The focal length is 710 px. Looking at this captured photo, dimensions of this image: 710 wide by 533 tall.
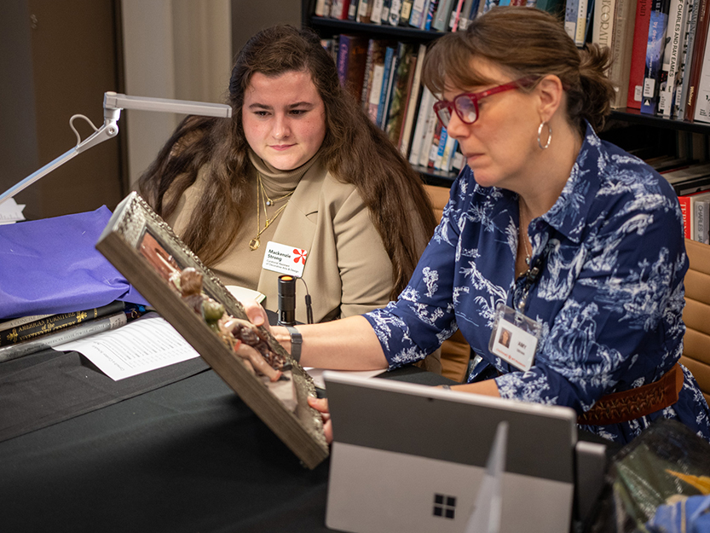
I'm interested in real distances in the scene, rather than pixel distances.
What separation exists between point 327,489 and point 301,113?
4.01 ft

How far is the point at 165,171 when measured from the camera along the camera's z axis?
2.32 metres

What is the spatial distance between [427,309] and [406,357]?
0.41ft

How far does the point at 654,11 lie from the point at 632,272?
1.26 m

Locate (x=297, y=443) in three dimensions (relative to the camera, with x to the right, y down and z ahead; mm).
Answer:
(-87, 264, 1067)

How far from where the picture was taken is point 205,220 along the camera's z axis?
2.11 metres

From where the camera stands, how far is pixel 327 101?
6.79 ft

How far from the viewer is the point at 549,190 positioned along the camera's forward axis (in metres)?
1.38

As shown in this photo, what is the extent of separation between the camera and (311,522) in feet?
3.27

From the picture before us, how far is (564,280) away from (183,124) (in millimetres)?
1580

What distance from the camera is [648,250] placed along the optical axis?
48.7 inches

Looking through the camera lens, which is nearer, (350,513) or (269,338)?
(350,513)

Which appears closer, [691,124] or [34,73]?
[691,124]

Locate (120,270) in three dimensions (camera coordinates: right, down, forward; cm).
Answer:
(-30, 1, 92)

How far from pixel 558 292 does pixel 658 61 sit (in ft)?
3.94

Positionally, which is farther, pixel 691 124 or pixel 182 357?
pixel 691 124

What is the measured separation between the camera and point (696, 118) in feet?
6.96

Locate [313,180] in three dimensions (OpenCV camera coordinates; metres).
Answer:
(-0.12, -0.25, 2.10)

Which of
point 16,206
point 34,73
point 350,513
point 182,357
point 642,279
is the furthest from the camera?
point 34,73

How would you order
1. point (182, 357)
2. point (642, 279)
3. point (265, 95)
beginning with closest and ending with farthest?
point (642, 279), point (182, 357), point (265, 95)

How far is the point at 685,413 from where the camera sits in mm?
1506

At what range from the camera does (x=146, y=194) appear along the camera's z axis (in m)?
2.34

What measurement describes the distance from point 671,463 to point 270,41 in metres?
1.54
